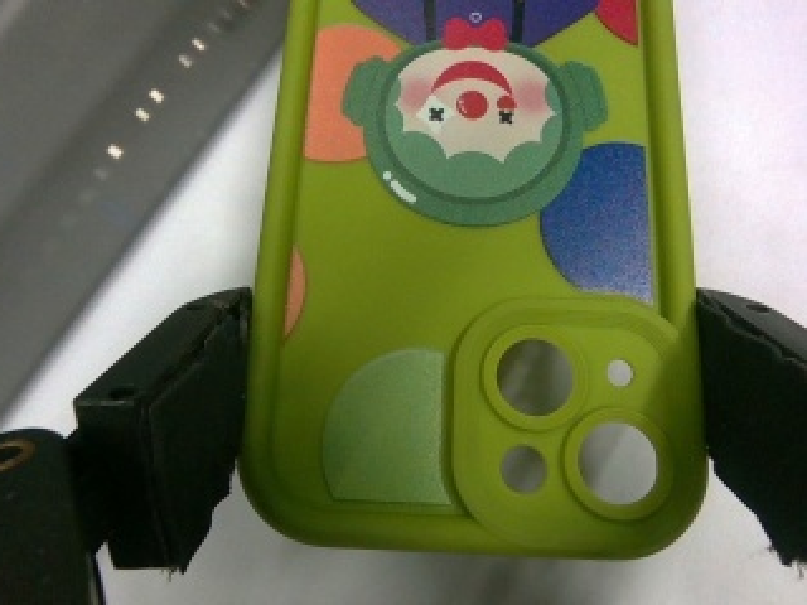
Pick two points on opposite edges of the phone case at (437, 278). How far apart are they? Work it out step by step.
Real span ≈ 6.9 cm
Opposite edges: (258, 278), (692, 278)
Span in pixels = 692 - 258 = 434 px
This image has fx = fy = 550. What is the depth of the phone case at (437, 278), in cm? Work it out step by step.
Depth = focal length * real span / span in pixels = 550 * 6.9 / 434 = 8.7 cm
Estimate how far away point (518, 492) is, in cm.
8.0
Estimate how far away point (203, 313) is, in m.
0.082
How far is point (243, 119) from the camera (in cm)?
15.2
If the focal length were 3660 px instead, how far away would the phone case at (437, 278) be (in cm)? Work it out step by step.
Depth = focal length * real span / span in pixels = 3660 * 6.9 / 434 = 58.2 cm
